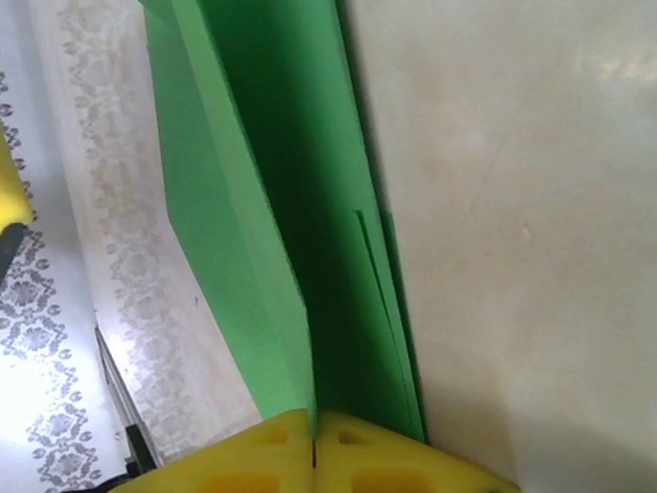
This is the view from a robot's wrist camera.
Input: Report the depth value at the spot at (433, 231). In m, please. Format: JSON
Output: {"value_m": 0.070}
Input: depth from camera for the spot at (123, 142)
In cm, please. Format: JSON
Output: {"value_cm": 23.8}
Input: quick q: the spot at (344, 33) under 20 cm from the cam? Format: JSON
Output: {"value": true}
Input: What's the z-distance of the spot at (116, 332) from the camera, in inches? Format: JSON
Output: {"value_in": 17.7}
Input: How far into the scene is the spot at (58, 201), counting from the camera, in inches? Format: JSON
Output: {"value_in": 23.3}
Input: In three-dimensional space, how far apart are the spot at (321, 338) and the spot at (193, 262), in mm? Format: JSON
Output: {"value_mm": 83}
